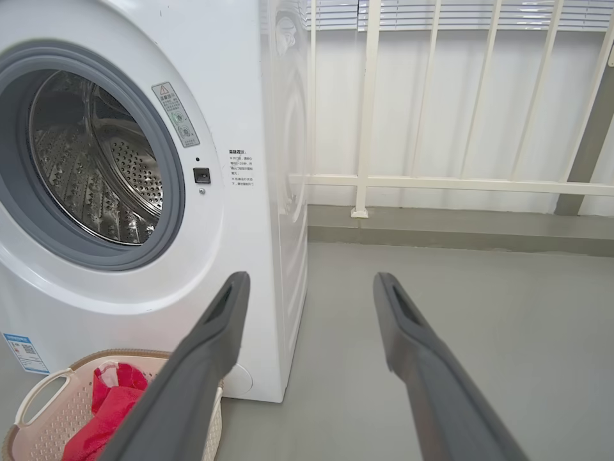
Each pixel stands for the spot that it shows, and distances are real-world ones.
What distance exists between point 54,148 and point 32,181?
215mm

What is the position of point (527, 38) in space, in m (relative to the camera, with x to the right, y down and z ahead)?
(0.818, -0.711, 1.191)

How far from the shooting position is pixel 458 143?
4.431 ft

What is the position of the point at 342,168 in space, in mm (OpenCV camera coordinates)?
(158, -281, 1456)

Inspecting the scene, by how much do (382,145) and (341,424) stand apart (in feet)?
3.73

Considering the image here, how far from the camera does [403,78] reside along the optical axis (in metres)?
1.30

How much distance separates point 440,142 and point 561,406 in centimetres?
104.7

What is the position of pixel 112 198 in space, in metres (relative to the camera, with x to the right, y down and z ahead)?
(-0.525, -0.085, 0.835)

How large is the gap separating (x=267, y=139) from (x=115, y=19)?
0.23m

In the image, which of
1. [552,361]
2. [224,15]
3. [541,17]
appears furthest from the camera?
[541,17]

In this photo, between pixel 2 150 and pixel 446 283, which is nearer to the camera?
pixel 2 150

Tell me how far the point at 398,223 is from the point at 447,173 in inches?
12.15

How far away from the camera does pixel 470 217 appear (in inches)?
55.91

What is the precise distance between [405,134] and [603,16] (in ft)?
2.61

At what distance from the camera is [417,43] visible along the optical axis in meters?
1.25

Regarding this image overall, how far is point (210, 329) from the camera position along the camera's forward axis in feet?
0.27

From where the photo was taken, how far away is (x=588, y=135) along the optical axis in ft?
4.19

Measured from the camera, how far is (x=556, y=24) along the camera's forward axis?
115.0 centimetres

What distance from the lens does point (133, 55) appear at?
402 mm

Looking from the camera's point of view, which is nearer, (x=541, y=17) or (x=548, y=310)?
(x=548, y=310)

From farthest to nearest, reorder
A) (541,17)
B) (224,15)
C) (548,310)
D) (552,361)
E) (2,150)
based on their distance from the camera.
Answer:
1. (541,17)
2. (548,310)
3. (552,361)
4. (2,150)
5. (224,15)

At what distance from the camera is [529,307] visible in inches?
36.86

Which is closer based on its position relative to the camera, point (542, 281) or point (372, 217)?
point (542, 281)
